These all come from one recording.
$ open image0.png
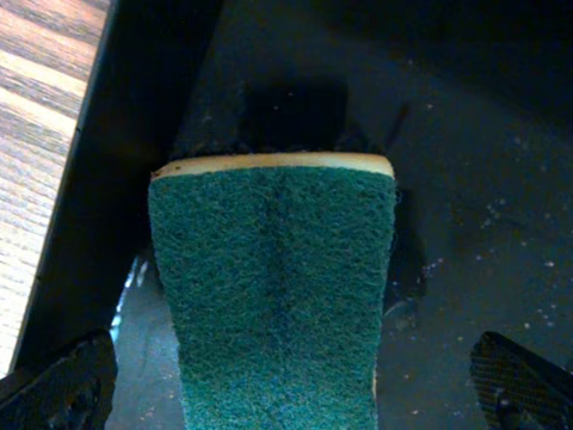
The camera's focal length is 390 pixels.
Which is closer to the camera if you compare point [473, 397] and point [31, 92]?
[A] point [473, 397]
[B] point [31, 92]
B
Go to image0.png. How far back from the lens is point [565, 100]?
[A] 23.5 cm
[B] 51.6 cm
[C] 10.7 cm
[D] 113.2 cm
C
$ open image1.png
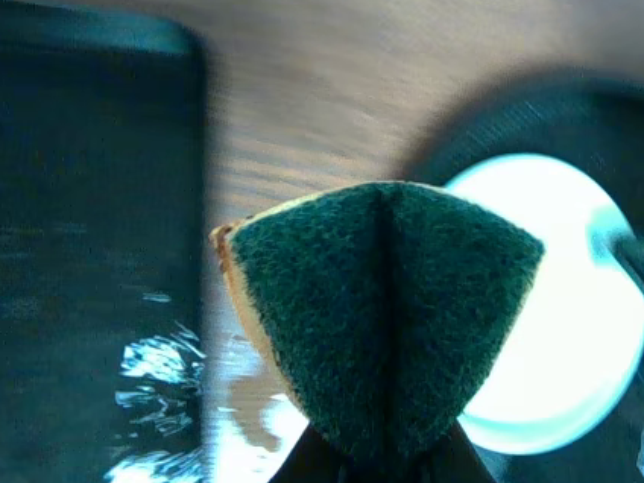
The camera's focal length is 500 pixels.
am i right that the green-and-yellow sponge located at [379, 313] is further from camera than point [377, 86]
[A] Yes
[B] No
B
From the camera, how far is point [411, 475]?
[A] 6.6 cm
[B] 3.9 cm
A
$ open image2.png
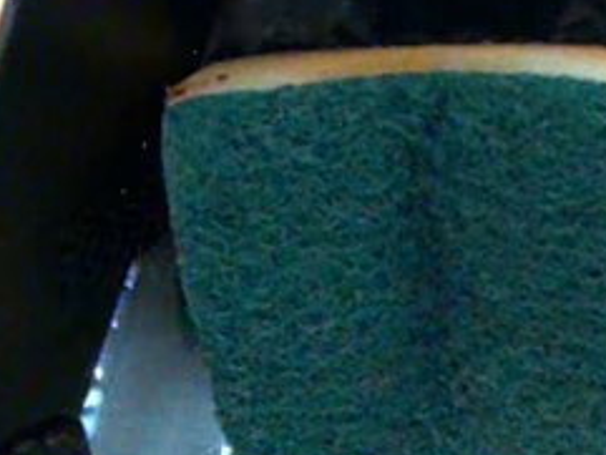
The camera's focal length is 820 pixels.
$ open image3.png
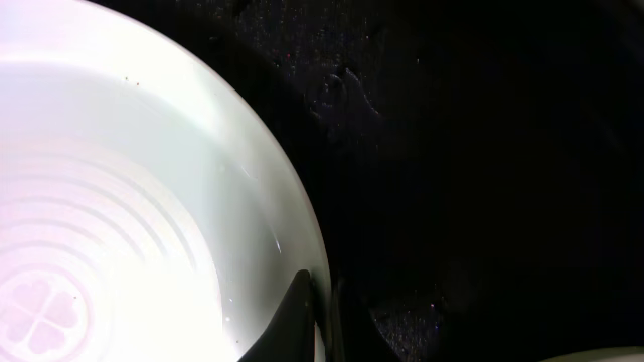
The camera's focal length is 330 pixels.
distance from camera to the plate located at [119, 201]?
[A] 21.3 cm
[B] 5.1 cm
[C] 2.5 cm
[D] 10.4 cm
D
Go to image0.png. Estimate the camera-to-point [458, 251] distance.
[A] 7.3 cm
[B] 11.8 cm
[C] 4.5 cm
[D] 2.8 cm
B
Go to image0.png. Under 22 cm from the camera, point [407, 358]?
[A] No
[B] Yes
B
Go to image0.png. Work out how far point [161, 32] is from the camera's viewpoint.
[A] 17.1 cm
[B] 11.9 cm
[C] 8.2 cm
C
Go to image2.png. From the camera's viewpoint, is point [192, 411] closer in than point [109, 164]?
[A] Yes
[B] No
B
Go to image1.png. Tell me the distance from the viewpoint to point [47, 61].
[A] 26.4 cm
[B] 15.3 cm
A
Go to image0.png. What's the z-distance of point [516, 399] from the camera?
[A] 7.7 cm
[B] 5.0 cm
A
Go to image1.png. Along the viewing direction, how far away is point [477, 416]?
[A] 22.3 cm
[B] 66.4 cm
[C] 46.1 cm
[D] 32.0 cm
D
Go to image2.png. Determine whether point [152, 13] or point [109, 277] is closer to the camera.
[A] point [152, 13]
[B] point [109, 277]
A
